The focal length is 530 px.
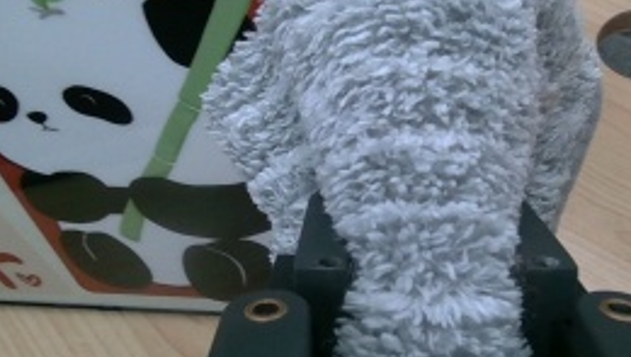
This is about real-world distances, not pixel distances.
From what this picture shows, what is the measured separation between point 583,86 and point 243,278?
168mm

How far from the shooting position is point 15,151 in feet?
0.67

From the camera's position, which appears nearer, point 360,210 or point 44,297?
point 360,210

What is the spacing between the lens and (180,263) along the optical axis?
234mm

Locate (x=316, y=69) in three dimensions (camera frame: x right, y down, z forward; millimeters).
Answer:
(0, -18, 88)

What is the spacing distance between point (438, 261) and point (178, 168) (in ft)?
0.44

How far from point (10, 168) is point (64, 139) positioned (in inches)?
1.35

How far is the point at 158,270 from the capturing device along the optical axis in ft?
0.79

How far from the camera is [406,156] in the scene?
0.258ft

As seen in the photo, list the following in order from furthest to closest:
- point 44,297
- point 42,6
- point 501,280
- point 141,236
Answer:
point 44,297 → point 141,236 → point 42,6 → point 501,280

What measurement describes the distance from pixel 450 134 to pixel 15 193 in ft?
0.65

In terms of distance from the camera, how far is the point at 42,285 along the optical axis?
27.3cm

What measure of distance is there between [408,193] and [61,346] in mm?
259

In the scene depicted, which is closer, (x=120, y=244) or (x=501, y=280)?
(x=501, y=280)

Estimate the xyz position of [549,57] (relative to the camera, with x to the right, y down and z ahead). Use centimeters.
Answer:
(4.2, -2.2, 9.2)

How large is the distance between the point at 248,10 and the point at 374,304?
0.10 m

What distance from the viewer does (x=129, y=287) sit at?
25.7cm

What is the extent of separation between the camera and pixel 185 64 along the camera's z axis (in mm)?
160

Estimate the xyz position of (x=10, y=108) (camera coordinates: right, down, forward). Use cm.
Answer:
(-10.1, -2.3, 18.7)

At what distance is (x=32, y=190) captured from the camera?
0.22 m

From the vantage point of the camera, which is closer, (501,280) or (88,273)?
(501,280)

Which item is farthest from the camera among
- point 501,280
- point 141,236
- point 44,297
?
point 44,297

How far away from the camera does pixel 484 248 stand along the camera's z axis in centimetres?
7.6
